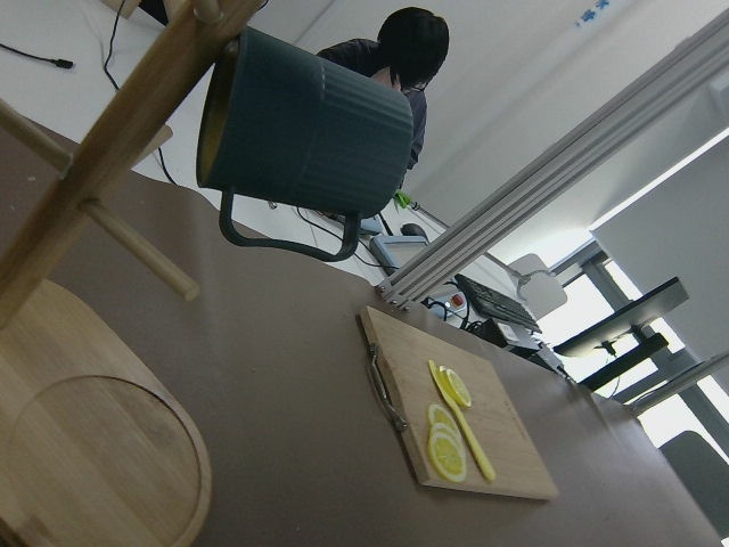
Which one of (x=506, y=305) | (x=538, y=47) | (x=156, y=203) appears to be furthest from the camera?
(x=538, y=47)

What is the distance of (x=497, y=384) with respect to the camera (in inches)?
34.32

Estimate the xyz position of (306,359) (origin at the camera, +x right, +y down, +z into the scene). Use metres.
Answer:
(-0.061, 0.087, 0.555)

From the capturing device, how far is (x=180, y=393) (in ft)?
1.330

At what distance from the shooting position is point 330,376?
22.34 inches

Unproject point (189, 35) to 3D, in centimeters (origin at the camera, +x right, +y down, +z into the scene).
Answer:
(-7.7, -10.6, 23.2)

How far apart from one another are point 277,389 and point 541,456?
1.830 ft

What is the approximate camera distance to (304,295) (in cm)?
63.1

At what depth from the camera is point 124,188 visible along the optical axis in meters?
0.509

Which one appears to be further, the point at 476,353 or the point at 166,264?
the point at 476,353

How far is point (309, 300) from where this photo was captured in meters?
0.635

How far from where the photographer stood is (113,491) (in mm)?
313

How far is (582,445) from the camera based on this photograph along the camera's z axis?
1.062 m

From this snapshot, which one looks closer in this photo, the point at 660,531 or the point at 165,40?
the point at 165,40

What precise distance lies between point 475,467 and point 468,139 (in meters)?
2.356

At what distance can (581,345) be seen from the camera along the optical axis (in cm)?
129.3

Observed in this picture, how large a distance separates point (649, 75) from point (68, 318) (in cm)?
66.1

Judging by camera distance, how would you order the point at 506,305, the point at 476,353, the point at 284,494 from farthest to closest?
the point at 506,305 → the point at 476,353 → the point at 284,494

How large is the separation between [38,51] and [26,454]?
26.04 inches

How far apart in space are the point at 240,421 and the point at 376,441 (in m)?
0.174

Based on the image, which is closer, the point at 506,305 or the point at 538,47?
the point at 506,305

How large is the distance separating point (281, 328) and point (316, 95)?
1.144 feet

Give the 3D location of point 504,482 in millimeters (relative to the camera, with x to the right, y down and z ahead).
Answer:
(176, 260, 670)
